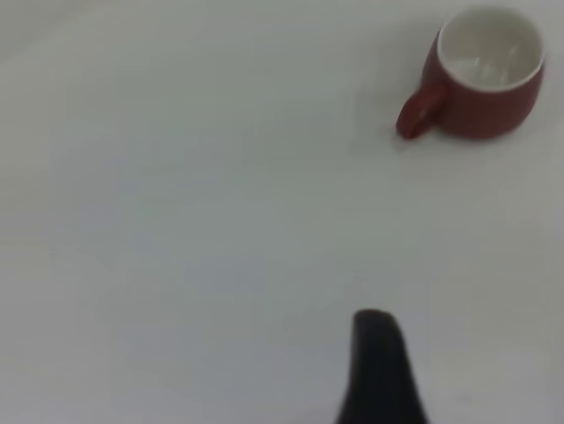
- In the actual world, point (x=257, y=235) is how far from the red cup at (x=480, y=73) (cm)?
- 23.9 centimeters.
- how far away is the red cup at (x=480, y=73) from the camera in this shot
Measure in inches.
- 22.8 inches.
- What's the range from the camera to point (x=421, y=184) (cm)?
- 56.3 centimeters.
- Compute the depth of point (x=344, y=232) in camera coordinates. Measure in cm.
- 55.7 centimeters.
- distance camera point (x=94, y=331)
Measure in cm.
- 55.5 centimeters.
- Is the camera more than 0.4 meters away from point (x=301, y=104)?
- Yes.
